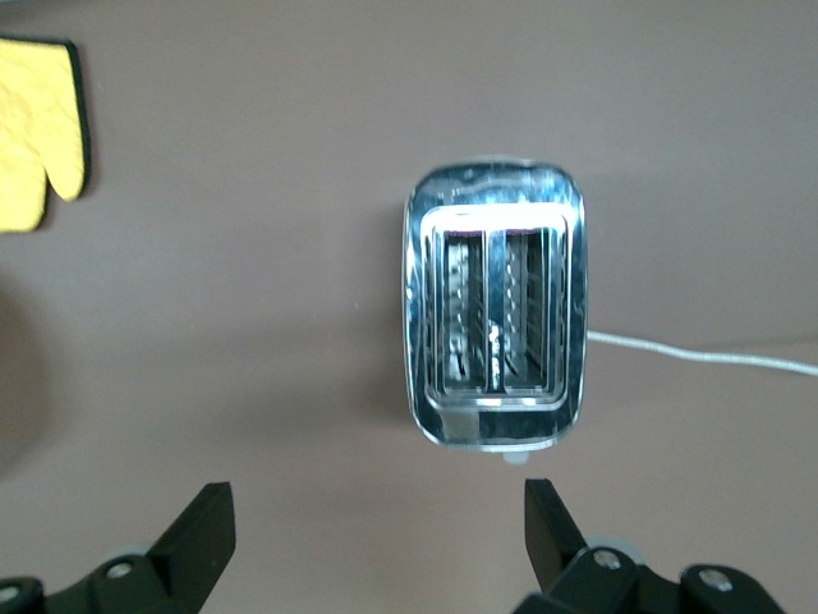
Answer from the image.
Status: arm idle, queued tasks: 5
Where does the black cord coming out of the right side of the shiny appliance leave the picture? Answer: The cord is white; it leaves at the right edge.
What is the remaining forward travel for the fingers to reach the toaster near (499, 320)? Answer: 25.6 cm
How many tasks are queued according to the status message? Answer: 5 tasks
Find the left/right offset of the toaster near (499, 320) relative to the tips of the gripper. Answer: right by 8.6 cm
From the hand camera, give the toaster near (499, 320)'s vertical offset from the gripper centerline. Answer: up by 2.1 cm
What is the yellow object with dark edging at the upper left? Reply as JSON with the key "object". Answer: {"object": "oven mitt"}
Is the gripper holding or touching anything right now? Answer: No, its two black fingers are apart and not holding or touching anything.
